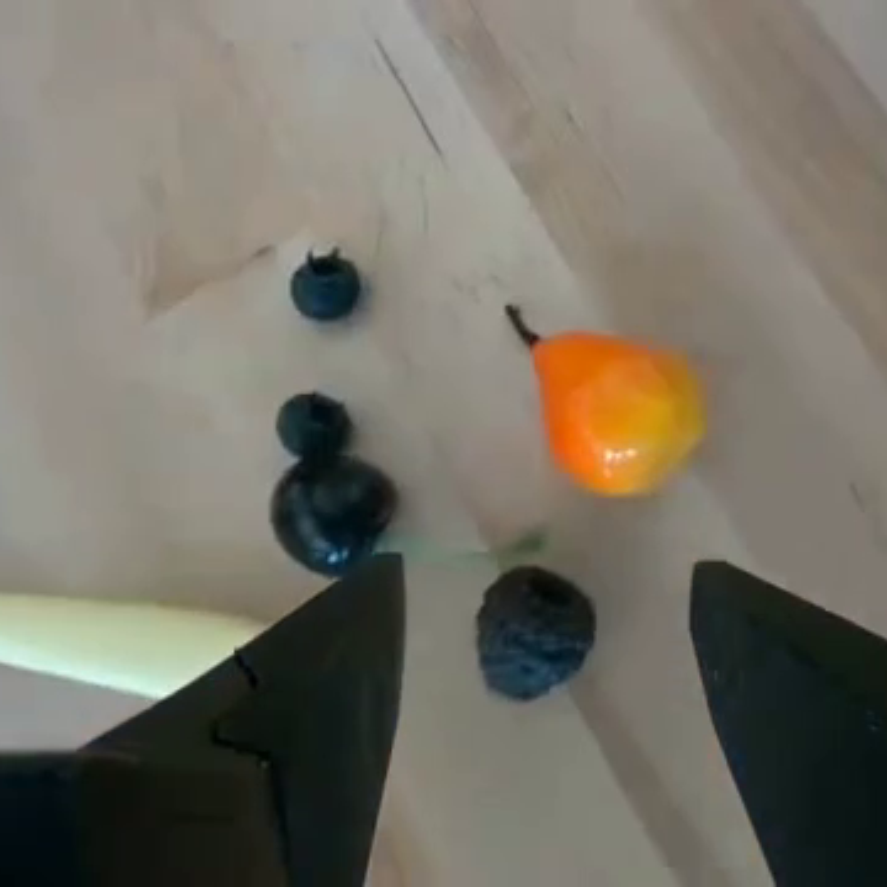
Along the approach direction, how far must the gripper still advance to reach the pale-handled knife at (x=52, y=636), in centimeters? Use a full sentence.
Looking down the gripper's axis, the fingertips are behind the pale-handled knife at (x=52, y=636) by 4.9cm.
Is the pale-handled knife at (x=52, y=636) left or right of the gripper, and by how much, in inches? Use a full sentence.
The lateral offset of the pale-handled knife at (x=52, y=636) from the gripper fingertips is 4.0in to the left.
